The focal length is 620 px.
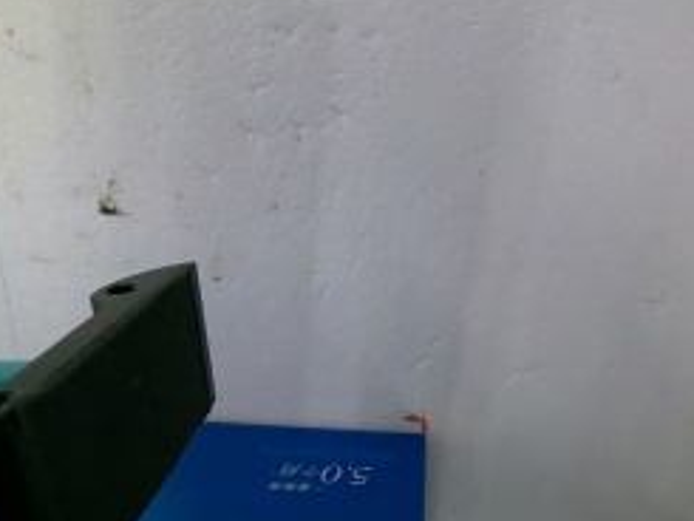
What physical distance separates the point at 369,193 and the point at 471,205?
0.04 m

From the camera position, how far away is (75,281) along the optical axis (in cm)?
23.7

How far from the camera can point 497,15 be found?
19.1 cm

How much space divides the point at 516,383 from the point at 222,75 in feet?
0.49

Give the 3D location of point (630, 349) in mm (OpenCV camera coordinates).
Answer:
(107, 34, 218)

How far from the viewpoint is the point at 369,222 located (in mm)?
217

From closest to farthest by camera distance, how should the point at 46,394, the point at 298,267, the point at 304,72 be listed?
the point at 46,394, the point at 304,72, the point at 298,267

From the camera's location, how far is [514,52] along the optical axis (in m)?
0.19

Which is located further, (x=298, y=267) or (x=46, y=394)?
(x=298, y=267)

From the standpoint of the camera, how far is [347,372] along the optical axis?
9.27 inches

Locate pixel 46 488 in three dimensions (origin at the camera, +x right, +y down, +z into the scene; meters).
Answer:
(-0.029, 0.023, 0.065)

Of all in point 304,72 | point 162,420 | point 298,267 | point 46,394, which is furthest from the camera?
point 298,267

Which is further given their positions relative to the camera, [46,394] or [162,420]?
[162,420]

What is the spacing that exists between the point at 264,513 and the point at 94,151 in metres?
0.13

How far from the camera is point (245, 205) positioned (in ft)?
0.72

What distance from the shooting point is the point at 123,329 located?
79mm

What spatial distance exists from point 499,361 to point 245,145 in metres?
0.12

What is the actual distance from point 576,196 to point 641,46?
0.05m

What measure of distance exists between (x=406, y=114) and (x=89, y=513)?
0.16 meters

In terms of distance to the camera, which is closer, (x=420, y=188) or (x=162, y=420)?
(x=162, y=420)

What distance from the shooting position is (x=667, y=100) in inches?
7.52

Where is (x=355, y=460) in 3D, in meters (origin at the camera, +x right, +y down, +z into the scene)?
(0.003, 0.072, 0.222)

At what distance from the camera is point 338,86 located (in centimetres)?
20.5
